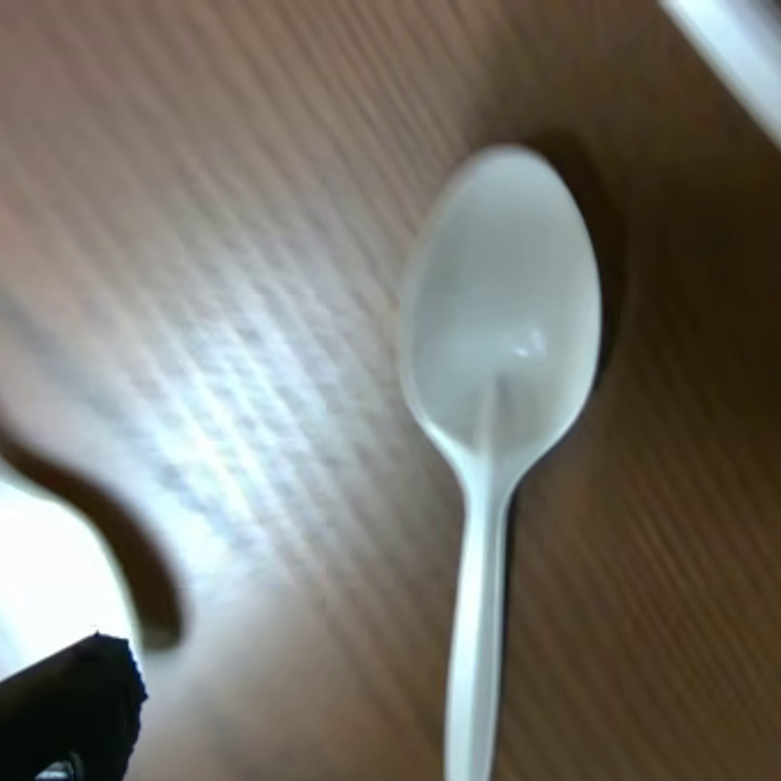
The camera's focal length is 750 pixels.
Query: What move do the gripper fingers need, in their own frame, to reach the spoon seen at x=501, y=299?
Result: Right 5 mm / up 30 mm / forward 65 mm.
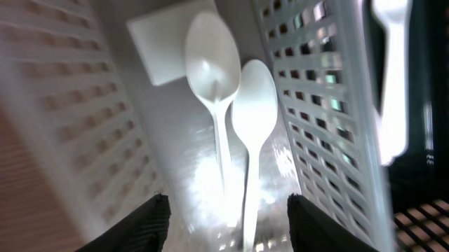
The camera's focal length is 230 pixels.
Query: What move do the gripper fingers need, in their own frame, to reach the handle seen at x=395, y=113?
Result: Right 137 mm / up 2 mm / forward 99 mm.
